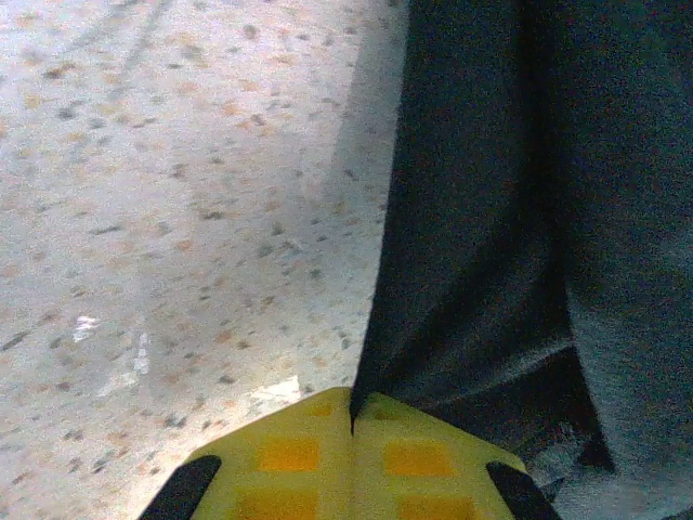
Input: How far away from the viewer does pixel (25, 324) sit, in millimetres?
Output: 99 mm.
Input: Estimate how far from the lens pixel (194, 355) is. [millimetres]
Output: 110 mm.
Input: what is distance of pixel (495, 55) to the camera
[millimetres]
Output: 109 mm.
